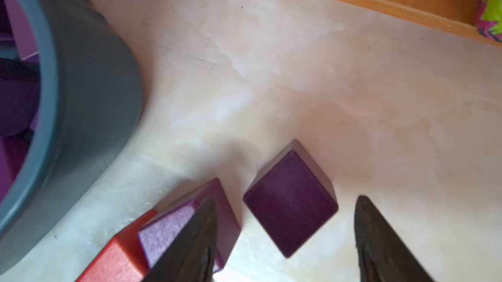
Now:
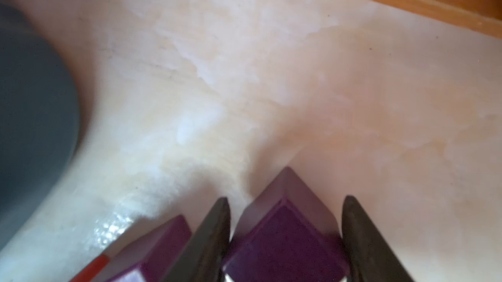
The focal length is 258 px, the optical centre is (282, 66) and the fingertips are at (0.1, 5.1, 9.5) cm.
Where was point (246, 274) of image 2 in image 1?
[260, 205]
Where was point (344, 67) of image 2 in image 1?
[348, 62]
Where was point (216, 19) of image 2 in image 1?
[248, 24]
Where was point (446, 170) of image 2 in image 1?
[431, 146]
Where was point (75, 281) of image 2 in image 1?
[130, 227]
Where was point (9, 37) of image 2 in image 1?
[104, 33]
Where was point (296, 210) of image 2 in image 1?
[300, 160]
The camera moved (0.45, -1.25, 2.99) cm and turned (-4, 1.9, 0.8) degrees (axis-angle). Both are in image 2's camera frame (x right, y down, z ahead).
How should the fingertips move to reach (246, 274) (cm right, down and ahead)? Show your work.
Match in image 1: (260, 205)
Lens distortion: small
Corrected for the turn = (260, 205) rotated by (4, -1.9, -0.8) degrees = (254, 183)
Parallax in y = 183 - 274 = -91 px
Pixels from centre = 183 - 66 = 117 px
Depth = (focal length * move down - pixels from centre * move ahead) / parallax = (258 * (-1.25) - 117 * 2.99) / (-91) = (-322.5 - 349.83) / (-91) = -672.33 / (-91) = 7.4 cm
Right of the camera ~ -1.0 cm
Down from the camera ~ 5.6 cm
From the fingertips = (right, down, depth) - fingertips = (-1.0, 5.6, 7.4) - (0.1, 5.1, 9.5) = (-1.1, 0.5, -2.1) cm
Between the fingers? yes
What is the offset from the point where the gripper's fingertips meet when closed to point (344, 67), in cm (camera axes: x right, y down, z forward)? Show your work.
Match in image 1: (348, 62)
Lens distortion: small
Corrected for the turn = (348, 62) rotated by (4, -1.9, -0.8) degrees = (339, 43)
Parallax in y = 43 - 67 = -24 px
Pixels from centre = 43 - 66 = -23 px
Depth = (focal length * move down - pixels from centre * move ahead) / parallax = (258 * (-1.25) - (-23) * 2.99) / (-24) = (-322.5 - (-68.77)) / (-24) = -253.73 / (-24) = 10.6 cm
Right of the camera = (x - centre x) * depth / focal length = (344 - 282) * 10.6 / 258 = 2.5 cm
Down from the camera = (y - centre y) * depth / focal length = (67 - 66) * 10.6 / 258 = 0.0 cm
From the fingertips = (right, down, depth) - fingertips = (2.5, 0.0, 10.6) - (0.1, 5.1, 9.5) = (2.4, -5.1, 1.1) cm
Between the fingers? no
